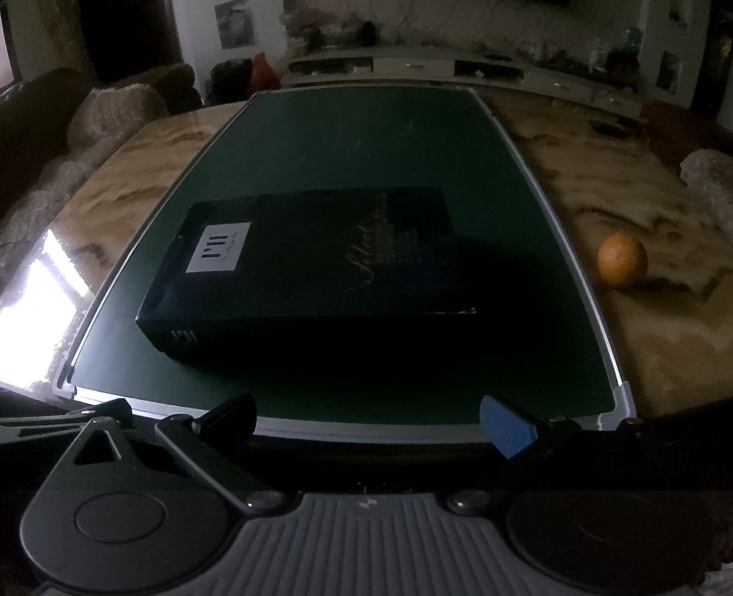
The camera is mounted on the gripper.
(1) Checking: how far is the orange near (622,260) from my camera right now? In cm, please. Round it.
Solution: 31 cm
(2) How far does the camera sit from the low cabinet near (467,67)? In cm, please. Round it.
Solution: 165 cm
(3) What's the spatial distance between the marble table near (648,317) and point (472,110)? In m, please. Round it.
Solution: 0.56 m
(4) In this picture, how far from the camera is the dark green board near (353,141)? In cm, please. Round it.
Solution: 56 cm
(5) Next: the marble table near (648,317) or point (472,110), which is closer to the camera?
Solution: the marble table near (648,317)
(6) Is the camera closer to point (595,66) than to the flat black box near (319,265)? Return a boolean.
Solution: false
